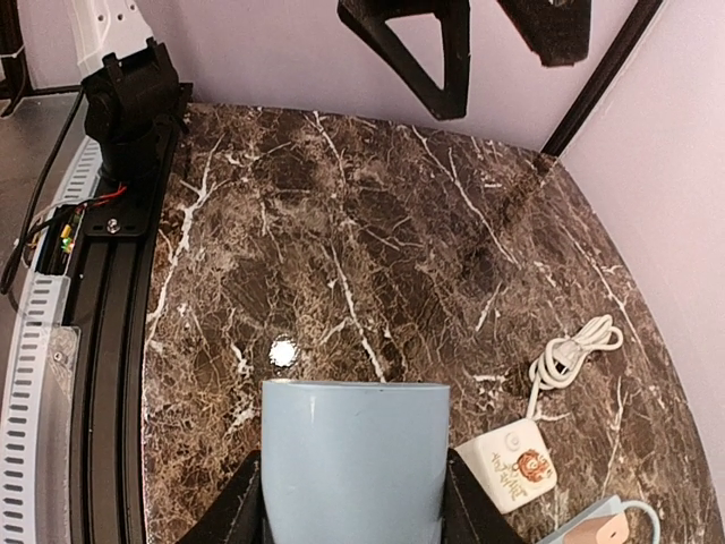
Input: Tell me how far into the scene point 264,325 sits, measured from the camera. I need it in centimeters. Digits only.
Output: 33.1
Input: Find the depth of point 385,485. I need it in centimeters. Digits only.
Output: 7.1
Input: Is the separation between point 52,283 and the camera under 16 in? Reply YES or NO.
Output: YES
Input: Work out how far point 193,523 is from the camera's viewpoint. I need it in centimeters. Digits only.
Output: 22.2
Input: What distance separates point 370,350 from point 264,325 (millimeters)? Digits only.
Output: 98
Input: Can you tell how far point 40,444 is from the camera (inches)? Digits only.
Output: 8.3
